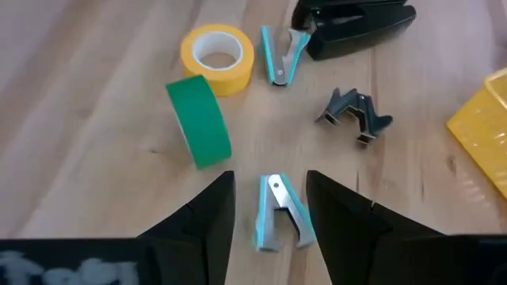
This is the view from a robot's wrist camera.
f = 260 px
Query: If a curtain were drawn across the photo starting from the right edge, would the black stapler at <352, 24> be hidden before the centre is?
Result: yes
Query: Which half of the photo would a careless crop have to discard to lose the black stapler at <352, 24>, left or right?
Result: right
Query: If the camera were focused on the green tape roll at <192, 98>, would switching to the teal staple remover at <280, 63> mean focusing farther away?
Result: yes
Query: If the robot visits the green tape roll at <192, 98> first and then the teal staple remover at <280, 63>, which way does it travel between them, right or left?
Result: right
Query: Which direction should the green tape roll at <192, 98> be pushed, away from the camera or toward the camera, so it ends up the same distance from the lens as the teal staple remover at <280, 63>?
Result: away from the camera
